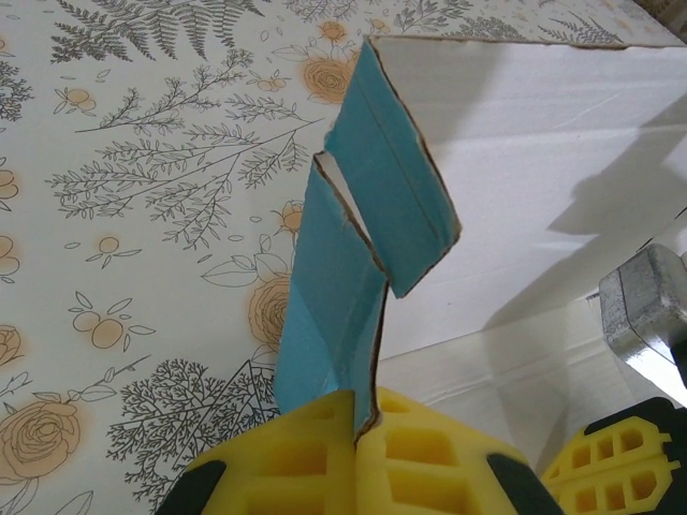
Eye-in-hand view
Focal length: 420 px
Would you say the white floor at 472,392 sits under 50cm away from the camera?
yes
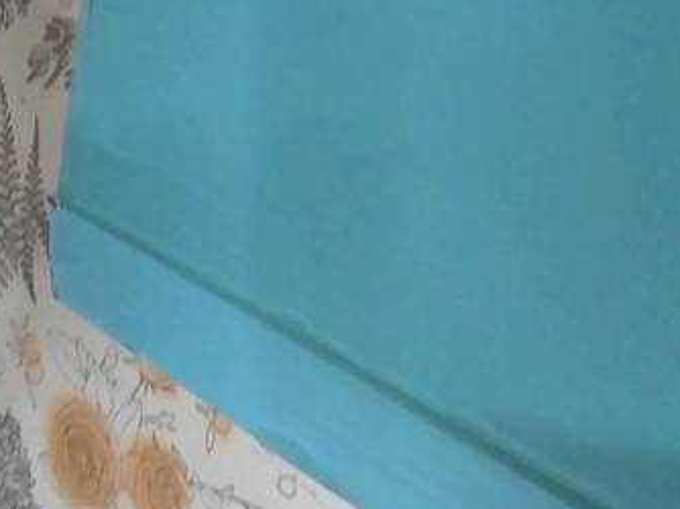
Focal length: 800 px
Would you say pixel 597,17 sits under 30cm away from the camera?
yes
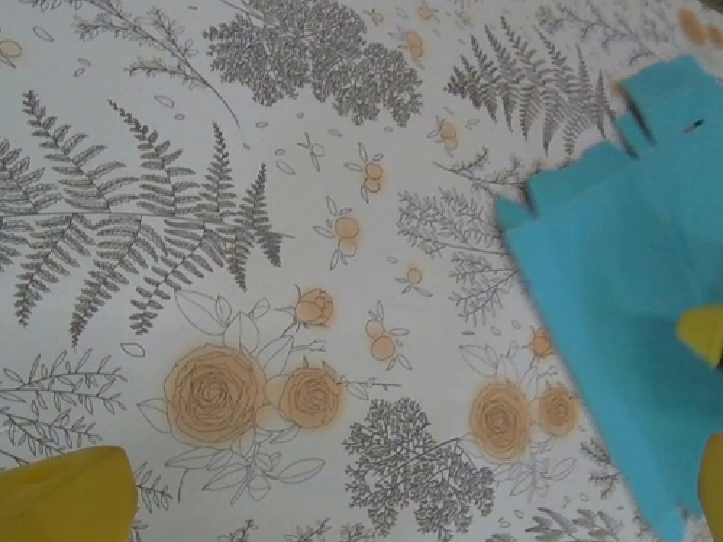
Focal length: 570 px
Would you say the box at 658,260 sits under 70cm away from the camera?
yes
